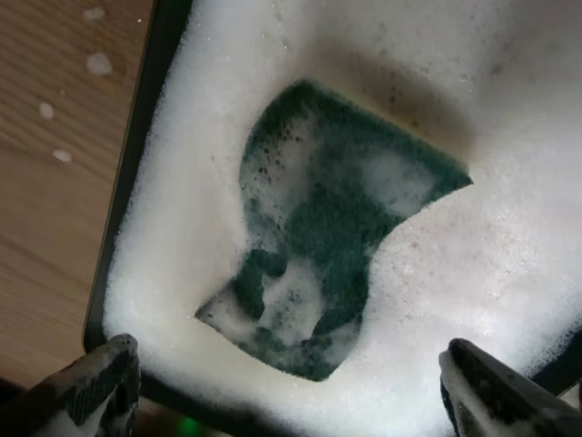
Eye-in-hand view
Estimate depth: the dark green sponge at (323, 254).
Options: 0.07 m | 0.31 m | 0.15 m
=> 0.15 m
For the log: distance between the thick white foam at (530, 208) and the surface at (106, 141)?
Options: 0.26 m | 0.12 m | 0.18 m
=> 0.18 m
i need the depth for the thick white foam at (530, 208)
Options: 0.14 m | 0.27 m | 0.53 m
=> 0.14 m
